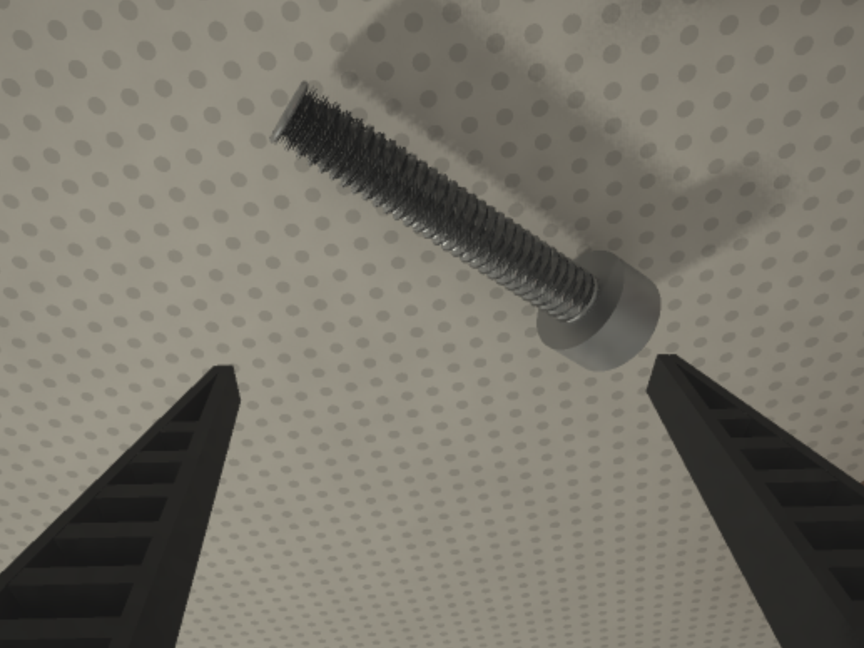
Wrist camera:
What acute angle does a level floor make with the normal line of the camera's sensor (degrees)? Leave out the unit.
52

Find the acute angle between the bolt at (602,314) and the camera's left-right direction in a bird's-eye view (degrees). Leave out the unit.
37

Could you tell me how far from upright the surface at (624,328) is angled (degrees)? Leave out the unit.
71

